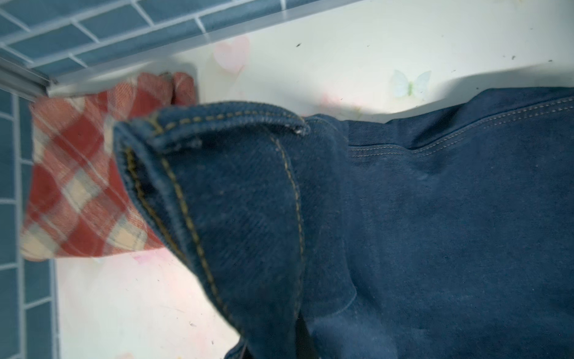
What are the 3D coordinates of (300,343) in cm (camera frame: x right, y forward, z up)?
(0.4, 6.6, -5.1)

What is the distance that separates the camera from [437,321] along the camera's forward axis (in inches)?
8.28

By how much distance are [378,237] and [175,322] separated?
277 millimetres

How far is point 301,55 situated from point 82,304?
0.448 meters

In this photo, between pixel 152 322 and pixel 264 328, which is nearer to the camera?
pixel 264 328

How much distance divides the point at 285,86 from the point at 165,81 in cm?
15.1

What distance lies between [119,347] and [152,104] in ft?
1.012

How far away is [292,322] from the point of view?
0.077 metres

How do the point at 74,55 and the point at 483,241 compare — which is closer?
the point at 483,241

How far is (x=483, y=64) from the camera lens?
0.257 meters

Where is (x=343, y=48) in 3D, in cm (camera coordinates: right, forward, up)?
(7.2, 27.7, 15.5)

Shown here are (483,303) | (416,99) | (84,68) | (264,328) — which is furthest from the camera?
(84,68)

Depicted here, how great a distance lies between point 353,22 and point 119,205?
0.362 metres

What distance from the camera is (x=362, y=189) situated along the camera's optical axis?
9.46 inches

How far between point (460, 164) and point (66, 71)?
1.708 feet

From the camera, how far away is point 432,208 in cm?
23.1

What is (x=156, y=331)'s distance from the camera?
259 mm

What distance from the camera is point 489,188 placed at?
0.228 m

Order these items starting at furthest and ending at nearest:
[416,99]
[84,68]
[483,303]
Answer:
[84,68] > [416,99] > [483,303]

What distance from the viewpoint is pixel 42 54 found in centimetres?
25.9

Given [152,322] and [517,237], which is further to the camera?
[152,322]

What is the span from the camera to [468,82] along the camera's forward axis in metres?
0.256

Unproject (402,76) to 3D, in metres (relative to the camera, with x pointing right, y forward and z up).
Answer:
(0.140, 0.265, 0.116)
